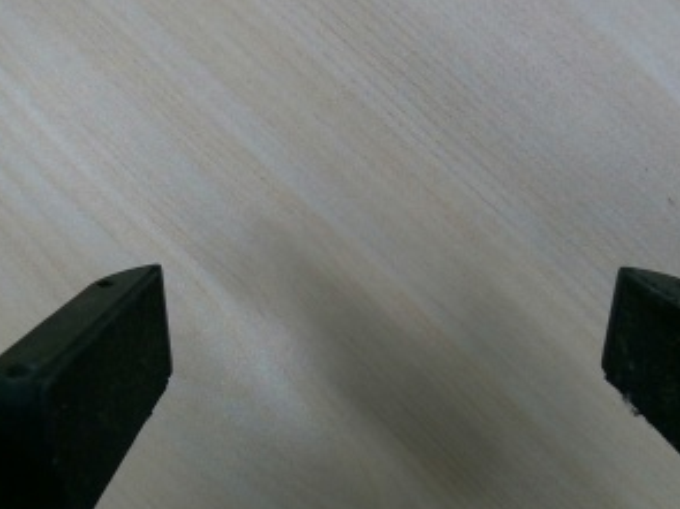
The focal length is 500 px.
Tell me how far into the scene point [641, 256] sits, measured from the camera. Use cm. Approximately 12.8 cm.
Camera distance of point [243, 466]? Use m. Approximately 0.141 m.
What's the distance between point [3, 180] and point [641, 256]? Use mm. Approximately 173 mm.
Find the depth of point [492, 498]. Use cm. Approximately 13.6 cm.
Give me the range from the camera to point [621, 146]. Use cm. Approximately 12.6 cm.
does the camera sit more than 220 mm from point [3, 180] No.
